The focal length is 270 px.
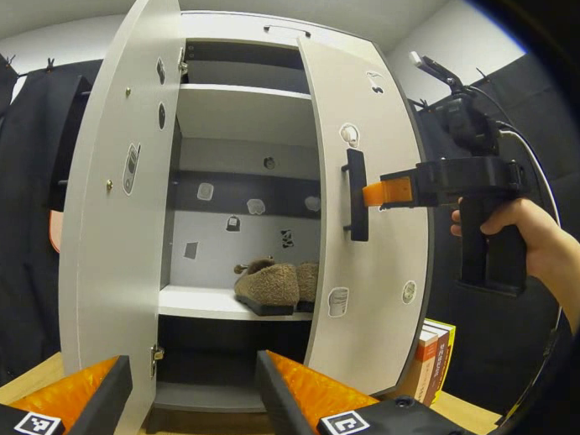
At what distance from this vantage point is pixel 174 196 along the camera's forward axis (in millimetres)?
600

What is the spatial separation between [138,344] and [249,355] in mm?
469

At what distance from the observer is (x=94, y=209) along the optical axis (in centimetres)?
13.6

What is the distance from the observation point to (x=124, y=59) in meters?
0.153

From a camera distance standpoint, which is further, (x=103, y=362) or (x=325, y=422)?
(x=103, y=362)

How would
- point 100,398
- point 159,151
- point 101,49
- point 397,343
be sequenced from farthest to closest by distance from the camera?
point 101,49 → point 397,343 → point 159,151 → point 100,398

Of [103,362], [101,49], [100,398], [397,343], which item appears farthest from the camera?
[101,49]

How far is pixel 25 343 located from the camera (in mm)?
478

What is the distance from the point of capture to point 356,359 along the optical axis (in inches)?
15.41

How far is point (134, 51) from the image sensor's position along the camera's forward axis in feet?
0.568

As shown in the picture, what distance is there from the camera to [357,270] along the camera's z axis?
401mm

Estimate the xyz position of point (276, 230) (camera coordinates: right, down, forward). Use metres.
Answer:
(-0.035, 0.039, 0.714)

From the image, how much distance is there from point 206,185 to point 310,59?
441 mm

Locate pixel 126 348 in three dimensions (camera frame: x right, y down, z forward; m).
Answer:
(-0.151, 0.149, 0.198)

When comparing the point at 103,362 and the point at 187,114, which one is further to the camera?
the point at 187,114

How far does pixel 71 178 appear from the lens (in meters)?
0.119

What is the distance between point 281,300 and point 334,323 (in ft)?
0.310

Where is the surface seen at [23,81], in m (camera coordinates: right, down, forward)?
(-0.986, -0.720, 0.554)

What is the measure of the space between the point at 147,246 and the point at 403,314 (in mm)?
449

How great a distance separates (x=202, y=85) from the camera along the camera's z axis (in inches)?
17.72

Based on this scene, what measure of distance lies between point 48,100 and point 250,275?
3.507ft

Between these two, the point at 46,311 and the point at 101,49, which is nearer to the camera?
the point at 46,311

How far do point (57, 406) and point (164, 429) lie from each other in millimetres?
516
